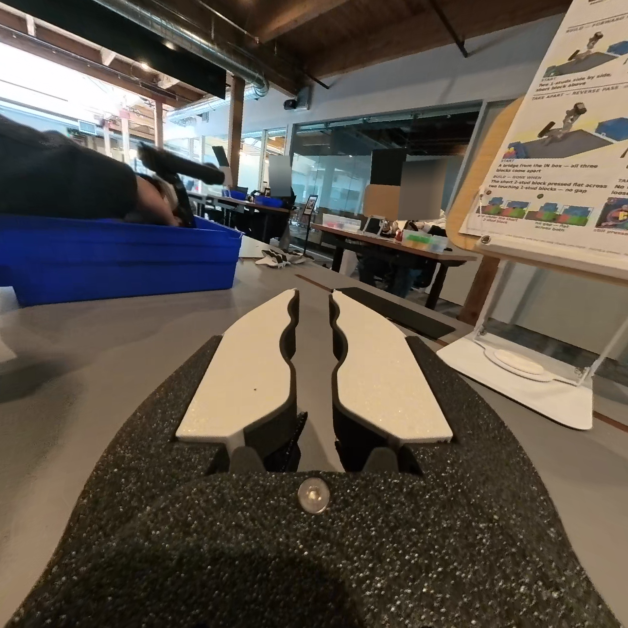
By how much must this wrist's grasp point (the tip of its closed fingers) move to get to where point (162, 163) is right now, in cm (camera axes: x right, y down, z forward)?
(-22.1, -21.0, 24.2)

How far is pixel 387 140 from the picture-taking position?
4.220 m

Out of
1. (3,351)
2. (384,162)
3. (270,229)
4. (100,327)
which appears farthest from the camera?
(270,229)

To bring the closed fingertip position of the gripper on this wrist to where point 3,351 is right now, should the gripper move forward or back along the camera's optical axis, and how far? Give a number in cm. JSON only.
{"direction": "forward", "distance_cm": 8.7}

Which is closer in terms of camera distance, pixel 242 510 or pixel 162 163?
pixel 242 510

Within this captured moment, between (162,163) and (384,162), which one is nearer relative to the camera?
(162,163)

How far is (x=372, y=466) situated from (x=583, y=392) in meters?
0.458

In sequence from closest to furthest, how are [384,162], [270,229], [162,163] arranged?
[162,163], [384,162], [270,229]

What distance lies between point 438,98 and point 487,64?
1.880ft

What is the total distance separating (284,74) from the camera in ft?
16.082

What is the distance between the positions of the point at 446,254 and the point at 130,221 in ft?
5.685

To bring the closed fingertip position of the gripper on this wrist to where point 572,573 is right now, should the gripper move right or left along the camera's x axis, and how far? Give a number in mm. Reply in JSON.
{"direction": "right", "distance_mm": 42}

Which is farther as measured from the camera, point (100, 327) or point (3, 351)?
point (100, 327)

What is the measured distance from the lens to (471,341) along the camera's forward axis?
0.447 m

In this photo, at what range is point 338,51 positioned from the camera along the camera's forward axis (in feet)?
14.248

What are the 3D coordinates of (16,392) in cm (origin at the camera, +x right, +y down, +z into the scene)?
(-21.8, 5.8, 19.3)

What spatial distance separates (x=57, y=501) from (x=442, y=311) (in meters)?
3.488

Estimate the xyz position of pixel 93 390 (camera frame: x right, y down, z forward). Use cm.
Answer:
(-17.4, 6.0, 20.8)

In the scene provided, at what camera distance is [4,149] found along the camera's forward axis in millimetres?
255

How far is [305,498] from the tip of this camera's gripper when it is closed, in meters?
0.103

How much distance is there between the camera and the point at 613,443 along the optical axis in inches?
10.43

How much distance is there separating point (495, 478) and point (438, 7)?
4.114 meters

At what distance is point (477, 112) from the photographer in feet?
10.765

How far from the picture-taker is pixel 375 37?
12.767 ft

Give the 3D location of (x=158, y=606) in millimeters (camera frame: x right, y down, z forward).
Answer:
(-22, 41, 37)

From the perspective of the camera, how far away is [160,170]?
392 mm

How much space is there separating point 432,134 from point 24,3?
5.145 m
